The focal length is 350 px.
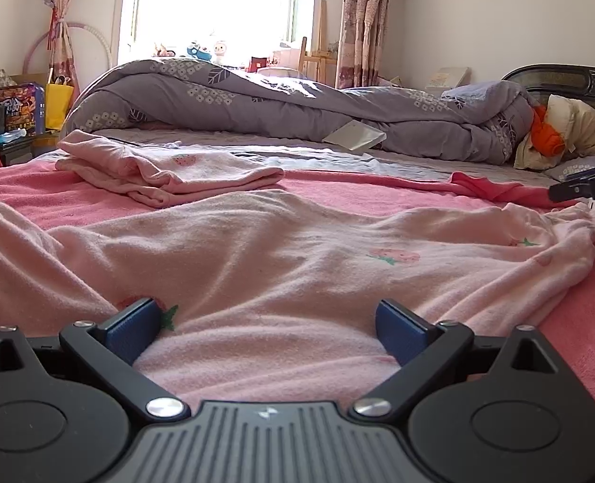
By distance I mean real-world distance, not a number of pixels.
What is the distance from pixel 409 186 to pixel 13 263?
540 millimetres

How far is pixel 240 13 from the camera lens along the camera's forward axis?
2.668m

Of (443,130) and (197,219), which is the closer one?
(197,219)

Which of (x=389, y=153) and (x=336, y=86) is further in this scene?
(x=336, y=86)

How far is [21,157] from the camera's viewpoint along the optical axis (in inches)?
55.27

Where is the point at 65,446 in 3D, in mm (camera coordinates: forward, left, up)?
(42, 38, -35)

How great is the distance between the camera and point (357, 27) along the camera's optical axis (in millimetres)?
2133

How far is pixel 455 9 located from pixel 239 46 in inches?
73.53

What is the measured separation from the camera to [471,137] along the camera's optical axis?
110.0 cm

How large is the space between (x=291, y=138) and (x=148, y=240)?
3.025ft

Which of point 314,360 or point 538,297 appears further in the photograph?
point 538,297

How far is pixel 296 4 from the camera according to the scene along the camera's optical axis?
2.693 meters

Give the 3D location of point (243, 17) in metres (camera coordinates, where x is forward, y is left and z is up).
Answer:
(2.687, 0.452, 2.002)

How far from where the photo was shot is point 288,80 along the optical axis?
3.495 feet

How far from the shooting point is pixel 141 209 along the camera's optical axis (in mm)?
285

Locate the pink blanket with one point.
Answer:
[363,185]

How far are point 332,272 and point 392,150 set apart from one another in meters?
0.991

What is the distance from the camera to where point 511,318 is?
0.444ft
